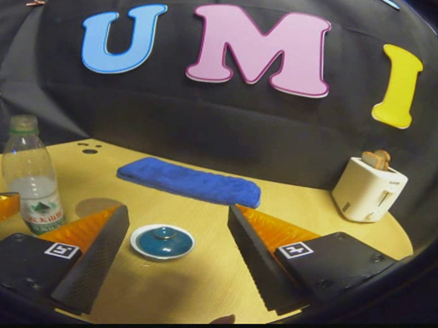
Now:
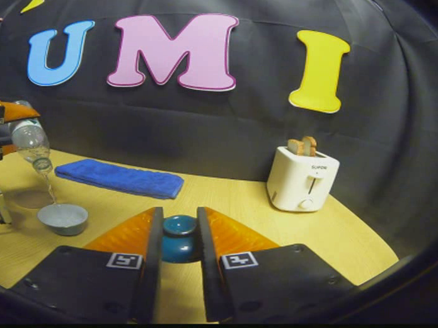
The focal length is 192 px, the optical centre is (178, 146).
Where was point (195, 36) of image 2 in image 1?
[288, 35]
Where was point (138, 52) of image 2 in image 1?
[226, 45]
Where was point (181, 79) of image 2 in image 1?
[274, 79]
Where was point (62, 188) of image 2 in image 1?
[131, 194]
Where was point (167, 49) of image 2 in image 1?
[259, 45]
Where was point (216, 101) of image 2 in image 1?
[304, 107]
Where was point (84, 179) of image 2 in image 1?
[154, 184]
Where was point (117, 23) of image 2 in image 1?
[197, 10]
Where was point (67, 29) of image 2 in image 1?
[132, 12]
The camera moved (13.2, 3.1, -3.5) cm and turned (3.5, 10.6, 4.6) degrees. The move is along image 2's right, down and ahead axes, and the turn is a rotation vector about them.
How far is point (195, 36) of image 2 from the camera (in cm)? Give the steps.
Match in image 1: (288, 35)
Lens distortion: too large to triangulate
Estimated depth ≈ 43.1 cm
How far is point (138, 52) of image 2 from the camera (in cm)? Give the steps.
Match in image 1: (226, 45)
Lens distortion: too large to triangulate
Estimated depth ≈ 47.6 cm
